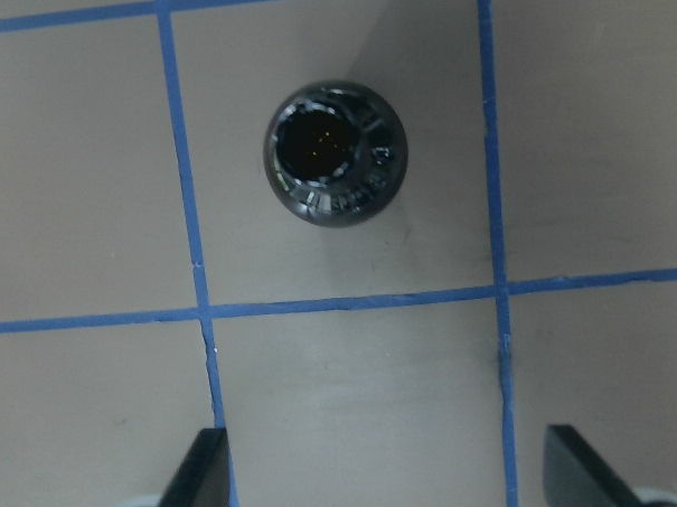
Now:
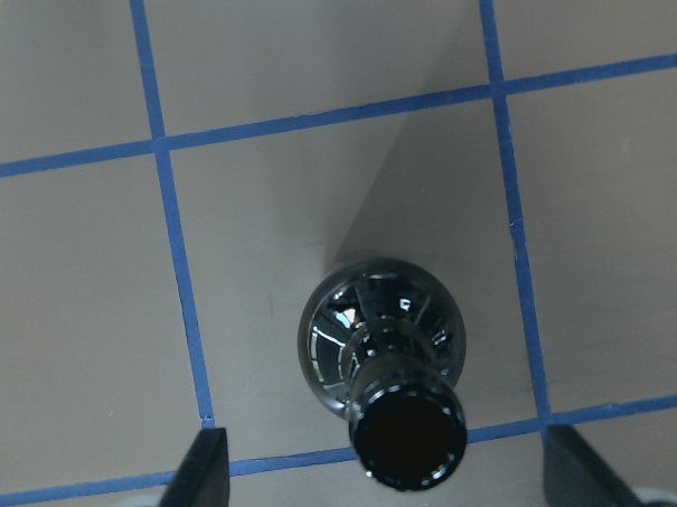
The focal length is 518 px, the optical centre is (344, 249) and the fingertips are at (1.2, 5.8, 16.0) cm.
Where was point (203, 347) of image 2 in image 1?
[196, 199]
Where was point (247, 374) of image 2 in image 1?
[236, 227]
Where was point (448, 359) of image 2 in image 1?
[386, 174]
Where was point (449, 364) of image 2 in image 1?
[386, 178]
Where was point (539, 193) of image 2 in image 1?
[513, 72]
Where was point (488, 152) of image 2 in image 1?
[468, 30]
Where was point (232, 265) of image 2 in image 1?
[225, 125]
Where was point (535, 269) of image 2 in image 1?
[503, 146]
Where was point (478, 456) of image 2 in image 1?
[436, 314]
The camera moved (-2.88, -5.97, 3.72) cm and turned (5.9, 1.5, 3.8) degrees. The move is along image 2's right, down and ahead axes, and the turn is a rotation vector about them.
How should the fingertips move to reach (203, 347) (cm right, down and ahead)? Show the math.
Same point in image 1: (196, 199)
Lens distortion: small
Without the rotation = (196, 199) rotated by (-5.9, -1.5, -3.8) degrees = (181, 263)
Parallax in y = 263 - 347 = -84 px
Pixels from centre = 263 - 249 = 14 px
Depth = (focal length × move down - pixels from centre × move ahead) / parallax = (518 × (-5.97) - 14 × 3.72) / (-84) = (-3092.46 - 52.08) / (-84) = -3144.54 / (-84) = 37.4 cm
Right of the camera = (x - centre x) × depth / focal length = (203 - 344) × 37.4 / 518 = -10.2 cm
Down from the camera = (y - centre y) × depth / focal length = (347 - 249) × 37.4 / 518 = 7.1 cm
Offset = (right, down, depth) - fingertips = (-10.2, 7.1, 37.4) - (1.2, 5.8, 16.0) = (-11.4, 1.3, 21.4) cm
Would the fingertips close on that exact spot? no
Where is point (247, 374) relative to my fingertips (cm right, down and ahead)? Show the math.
Same point in image 1: (236, 227)
Lens distortion: small
Without the rotation = (236, 227) rotated by (-5.9, -1.5, -3.8) degrees = (222, 288)
Parallax in y = 288 - 374 = -86 px
Pixels from centre = 288 - 249 = 39 px
Depth = (focal length × move down - pixels from centre × move ahead) / parallax = (518 × (-5.97) - 39 × 3.72) / (-86) = (-3092.46 - 145.08) / (-86) = -3237.54 / (-86) = 37.6 cm
Right of the camera = (x - centre x) × depth / focal length = (247 - 344) × 37.6 / 518 = -7.0 cm
Down from the camera = (y - centre y) × depth / focal length = (374 - 249) × 37.6 / 518 = 9.1 cm
Offset = (right, down, depth) - fingertips = (-7.0, 9.1, 37.6) - (1.2, 5.8, 16.0) = (-8.2, 3.3, 21.6) cm
Would the fingertips close on that exact spot? no
